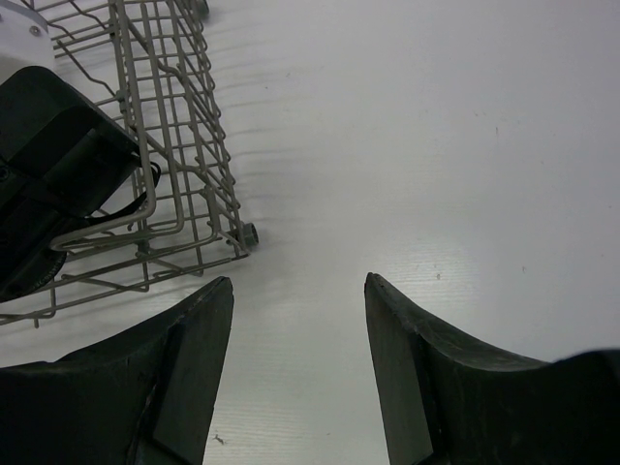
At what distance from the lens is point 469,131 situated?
44.6cm

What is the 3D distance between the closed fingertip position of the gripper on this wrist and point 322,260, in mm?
284

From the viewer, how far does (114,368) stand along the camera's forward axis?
0.215ft

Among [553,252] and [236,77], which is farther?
[236,77]

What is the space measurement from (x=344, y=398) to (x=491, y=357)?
0.36 metres

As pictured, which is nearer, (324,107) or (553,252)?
(553,252)

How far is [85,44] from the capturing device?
501 mm

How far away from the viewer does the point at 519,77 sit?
453 millimetres

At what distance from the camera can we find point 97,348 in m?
0.08

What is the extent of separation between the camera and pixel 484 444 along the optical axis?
2.16 inches

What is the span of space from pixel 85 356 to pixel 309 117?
435 millimetres

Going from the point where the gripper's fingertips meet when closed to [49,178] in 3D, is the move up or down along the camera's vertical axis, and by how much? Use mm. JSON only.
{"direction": "up", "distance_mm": 48}

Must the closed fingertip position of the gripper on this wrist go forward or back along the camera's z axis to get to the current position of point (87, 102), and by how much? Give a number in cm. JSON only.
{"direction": "forward", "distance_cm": 4.4}

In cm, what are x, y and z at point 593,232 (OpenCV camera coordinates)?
(30.3, -0.4, 40.7)

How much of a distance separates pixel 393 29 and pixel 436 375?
0.52 m

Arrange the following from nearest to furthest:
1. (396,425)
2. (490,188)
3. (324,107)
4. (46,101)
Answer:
(396,425), (46,101), (490,188), (324,107)

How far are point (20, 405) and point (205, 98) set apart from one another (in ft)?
1.57

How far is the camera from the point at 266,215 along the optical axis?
1.479 feet

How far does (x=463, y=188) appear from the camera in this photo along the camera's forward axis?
43.2 cm

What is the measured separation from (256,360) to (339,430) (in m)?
0.11

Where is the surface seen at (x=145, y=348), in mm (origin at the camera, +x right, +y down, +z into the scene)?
(-35, 24, 80)

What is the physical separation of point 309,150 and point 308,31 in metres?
0.17

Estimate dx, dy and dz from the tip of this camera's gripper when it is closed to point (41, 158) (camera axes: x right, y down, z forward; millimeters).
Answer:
(-126, -57, 34)

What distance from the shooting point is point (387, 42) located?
0.48m

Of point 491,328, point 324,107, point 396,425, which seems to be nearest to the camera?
point 396,425

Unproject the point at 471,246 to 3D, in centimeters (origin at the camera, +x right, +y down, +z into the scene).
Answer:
(17.4, 1.2, 41.7)

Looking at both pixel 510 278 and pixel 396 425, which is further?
pixel 510 278
